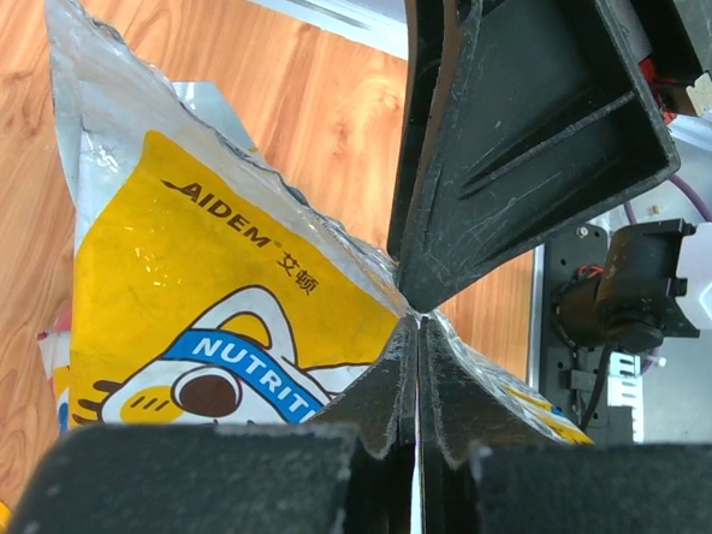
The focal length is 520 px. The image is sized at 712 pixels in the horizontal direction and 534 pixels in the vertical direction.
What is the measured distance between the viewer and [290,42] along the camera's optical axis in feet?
1.572

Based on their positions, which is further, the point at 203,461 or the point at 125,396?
the point at 125,396

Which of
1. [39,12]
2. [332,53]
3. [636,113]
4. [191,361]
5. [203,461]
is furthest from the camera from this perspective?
[332,53]

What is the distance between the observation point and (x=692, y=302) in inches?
12.60

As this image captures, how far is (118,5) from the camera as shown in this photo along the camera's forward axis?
0.445 m

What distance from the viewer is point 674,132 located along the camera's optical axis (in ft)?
1.940

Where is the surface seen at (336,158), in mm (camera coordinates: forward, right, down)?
(460, -16, -95)

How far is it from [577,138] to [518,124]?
1.6 centimetres

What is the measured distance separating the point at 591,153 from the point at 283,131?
14.10 inches

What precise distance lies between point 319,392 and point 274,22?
15.75 inches

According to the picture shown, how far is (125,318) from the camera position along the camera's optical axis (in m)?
0.183

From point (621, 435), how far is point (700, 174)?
34.8 cm

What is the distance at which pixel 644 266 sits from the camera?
353mm

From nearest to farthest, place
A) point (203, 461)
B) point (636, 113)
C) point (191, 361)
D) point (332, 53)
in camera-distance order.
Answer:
1. point (203, 461)
2. point (636, 113)
3. point (191, 361)
4. point (332, 53)

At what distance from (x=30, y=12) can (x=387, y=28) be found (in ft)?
1.021

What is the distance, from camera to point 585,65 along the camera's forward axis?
0.122m

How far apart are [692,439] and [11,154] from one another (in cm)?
63.4

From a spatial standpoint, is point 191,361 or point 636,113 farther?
point 191,361

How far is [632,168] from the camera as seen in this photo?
0.124 meters

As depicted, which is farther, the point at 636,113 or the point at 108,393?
the point at 108,393

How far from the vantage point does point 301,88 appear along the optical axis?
1.540 ft

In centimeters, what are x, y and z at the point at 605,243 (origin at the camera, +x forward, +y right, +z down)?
(50.6, 25.7, -2.4)

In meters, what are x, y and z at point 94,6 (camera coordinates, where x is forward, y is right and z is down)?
(0.439, -0.206, -0.207)
